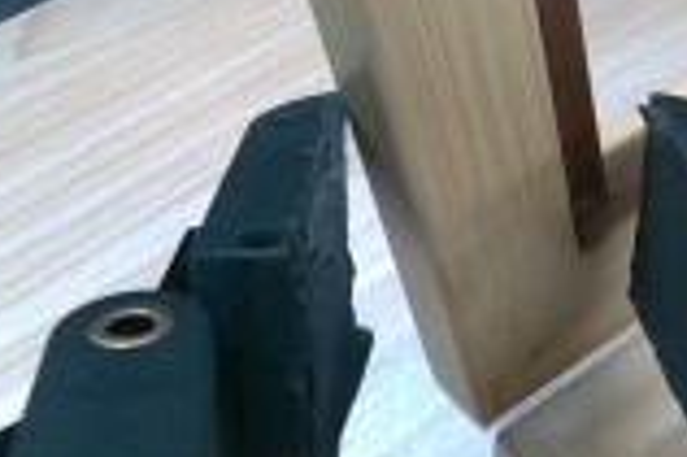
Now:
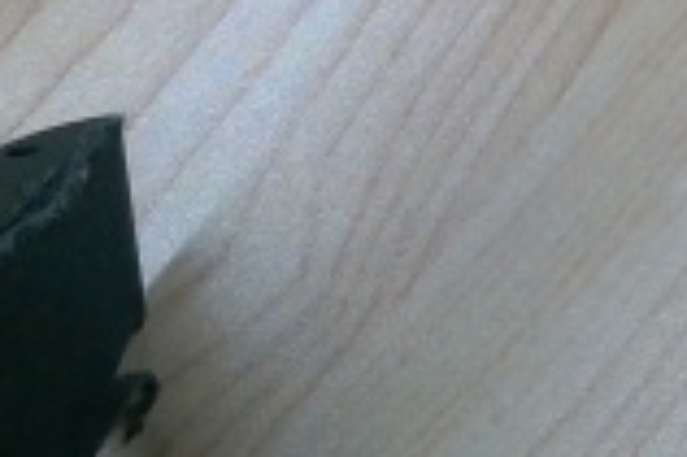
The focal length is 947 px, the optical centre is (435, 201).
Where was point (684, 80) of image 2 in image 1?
out of view
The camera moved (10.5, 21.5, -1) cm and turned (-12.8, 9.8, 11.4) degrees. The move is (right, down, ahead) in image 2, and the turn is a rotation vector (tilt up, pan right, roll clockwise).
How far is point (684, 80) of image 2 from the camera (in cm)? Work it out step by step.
Match in image 1: out of view, so can't triangulate
Depth ≈ 11.3 cm
